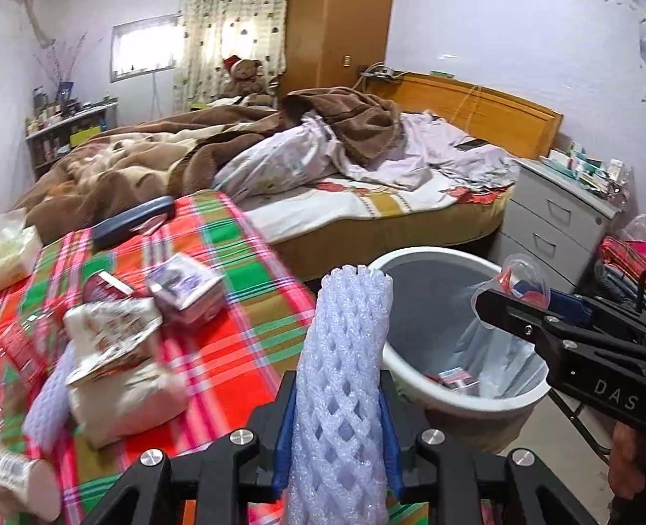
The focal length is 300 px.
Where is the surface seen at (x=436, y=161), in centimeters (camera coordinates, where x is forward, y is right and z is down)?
(112.6, 44.7, -42.0)

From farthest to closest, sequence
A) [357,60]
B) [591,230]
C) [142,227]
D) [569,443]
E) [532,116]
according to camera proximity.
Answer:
[357,60] > [532,116] > [591,230] > [569,443] > [142,227]

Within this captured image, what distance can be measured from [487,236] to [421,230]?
0.418 metres

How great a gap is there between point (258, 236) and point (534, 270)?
1.066 feet

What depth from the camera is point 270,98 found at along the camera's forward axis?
2.301 meters

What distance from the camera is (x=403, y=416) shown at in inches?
3.27

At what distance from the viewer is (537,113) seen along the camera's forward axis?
101.2cm

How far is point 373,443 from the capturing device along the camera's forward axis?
81mm

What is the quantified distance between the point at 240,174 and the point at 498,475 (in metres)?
0.709

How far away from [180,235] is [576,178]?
1280 mm

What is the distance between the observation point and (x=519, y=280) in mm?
157

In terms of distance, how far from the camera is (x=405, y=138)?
110.2 centimetres

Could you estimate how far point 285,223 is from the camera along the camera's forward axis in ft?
2.222

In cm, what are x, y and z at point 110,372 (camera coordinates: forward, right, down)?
(16.3, -14.8, 6.9)

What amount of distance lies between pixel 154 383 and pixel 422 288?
0.330m

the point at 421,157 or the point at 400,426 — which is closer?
the point at 400,426

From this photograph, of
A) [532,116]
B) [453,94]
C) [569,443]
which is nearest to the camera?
[569,443]

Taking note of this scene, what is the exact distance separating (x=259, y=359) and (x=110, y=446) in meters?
0.144

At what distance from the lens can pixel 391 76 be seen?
1716 mm

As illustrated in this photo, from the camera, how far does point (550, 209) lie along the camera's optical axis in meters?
0.808

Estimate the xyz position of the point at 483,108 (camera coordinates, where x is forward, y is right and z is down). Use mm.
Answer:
(1256, 792, -818)

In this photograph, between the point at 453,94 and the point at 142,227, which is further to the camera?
the point at 453,94

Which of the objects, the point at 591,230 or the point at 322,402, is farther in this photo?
the point at 591,230
